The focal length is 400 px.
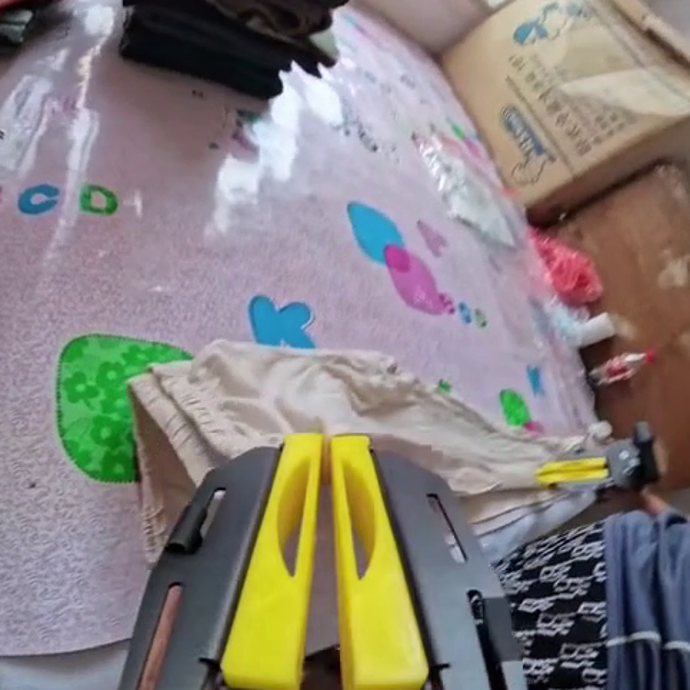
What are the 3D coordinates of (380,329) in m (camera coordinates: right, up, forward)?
(0.058, 0.026, 0.655)

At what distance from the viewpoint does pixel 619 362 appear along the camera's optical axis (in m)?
1.361

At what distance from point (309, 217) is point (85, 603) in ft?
2.009

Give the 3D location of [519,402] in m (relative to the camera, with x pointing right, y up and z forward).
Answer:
(0.421, -0.121, 0.919)

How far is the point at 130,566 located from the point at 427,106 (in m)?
1.791

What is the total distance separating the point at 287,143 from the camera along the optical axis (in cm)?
72.8

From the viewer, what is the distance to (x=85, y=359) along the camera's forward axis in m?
0.325

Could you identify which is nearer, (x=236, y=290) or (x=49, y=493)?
(x=49, y=493)

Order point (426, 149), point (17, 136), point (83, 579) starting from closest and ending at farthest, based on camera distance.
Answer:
1. point (83, 579)
2. point (17, 136)
3. point (426, 149)

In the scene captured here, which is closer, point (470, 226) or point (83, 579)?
point (83, 579)

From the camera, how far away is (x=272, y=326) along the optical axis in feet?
1.660

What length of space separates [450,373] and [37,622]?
71.8cm

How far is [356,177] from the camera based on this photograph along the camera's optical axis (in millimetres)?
836

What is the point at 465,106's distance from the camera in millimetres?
1936

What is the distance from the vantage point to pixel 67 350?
1.041ft

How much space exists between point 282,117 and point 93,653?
893 mm

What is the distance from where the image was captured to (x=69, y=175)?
402 millimetres

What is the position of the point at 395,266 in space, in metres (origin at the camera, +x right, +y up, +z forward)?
(0.095, 0.151, 0.772)

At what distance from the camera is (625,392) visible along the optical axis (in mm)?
1370

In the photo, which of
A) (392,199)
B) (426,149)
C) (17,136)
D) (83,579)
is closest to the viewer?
(83,579)

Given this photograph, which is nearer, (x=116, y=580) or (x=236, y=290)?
(x=116, y=580)

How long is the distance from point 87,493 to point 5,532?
7.8 cm

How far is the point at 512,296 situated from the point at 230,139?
2.888 ft
